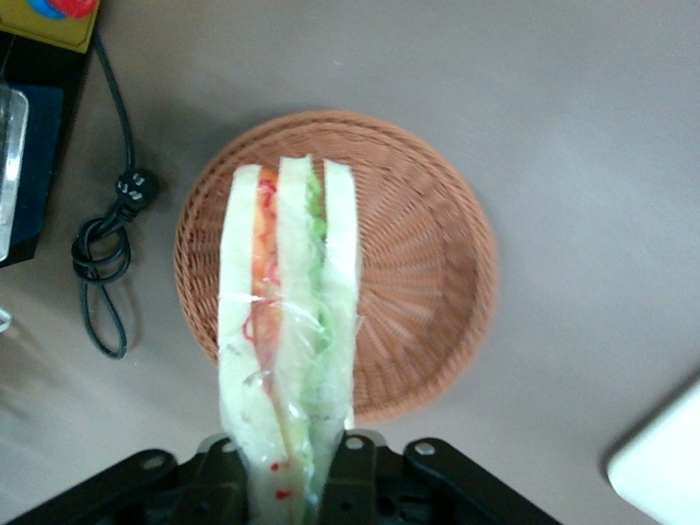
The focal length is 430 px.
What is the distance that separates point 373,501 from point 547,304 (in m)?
0.37

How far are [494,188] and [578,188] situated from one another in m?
0.07

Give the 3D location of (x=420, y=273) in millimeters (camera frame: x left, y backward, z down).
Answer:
(-64, -404, 6)

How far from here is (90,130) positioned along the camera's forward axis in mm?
425

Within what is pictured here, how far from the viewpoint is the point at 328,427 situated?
116mm

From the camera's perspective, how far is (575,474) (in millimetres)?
462

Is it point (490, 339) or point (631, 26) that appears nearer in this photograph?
point (631, 26)

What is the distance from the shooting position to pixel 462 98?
37.3 cm

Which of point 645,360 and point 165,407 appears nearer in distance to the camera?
point 645,360

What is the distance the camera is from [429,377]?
1.312 ft

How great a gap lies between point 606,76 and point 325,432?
1.260 feet

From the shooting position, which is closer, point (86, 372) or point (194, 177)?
point (194, 177)

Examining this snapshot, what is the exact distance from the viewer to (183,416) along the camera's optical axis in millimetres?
511

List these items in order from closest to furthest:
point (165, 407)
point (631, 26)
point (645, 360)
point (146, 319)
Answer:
point (631, 26), point (645, 360), point (146, 319), point (165, 407)

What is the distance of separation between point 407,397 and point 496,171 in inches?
8.93

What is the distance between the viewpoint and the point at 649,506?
0.46 metres

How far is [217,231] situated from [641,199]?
0.39 metres

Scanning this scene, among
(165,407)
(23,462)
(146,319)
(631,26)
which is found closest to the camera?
(631,26)

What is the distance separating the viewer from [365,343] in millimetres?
432

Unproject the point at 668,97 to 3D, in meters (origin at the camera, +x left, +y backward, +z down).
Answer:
(-0.263, -0.352, -0.142)

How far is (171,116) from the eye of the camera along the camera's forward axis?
1.347 ft

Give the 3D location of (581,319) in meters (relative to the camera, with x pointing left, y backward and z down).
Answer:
(-0.224, -0.414, 0.051)

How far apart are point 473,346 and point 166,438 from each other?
395 millimetres
